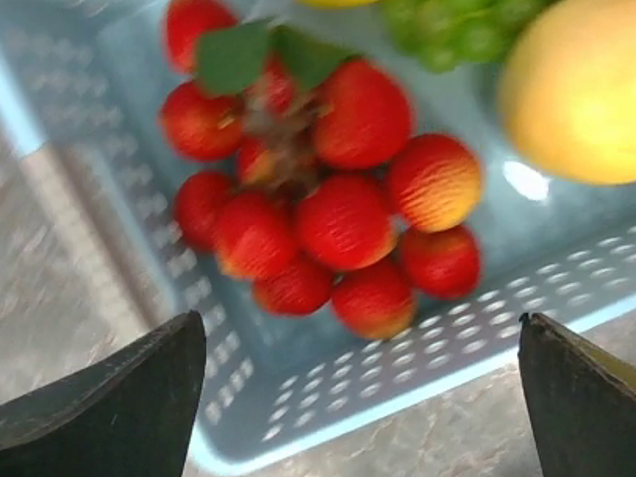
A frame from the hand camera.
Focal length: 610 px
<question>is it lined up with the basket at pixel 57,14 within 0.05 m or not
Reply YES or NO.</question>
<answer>NO.</answer>
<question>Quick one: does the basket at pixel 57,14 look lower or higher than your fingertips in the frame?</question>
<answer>Higher.</answer>
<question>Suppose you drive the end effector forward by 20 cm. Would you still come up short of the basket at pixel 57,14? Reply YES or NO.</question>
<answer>NO.</answer>
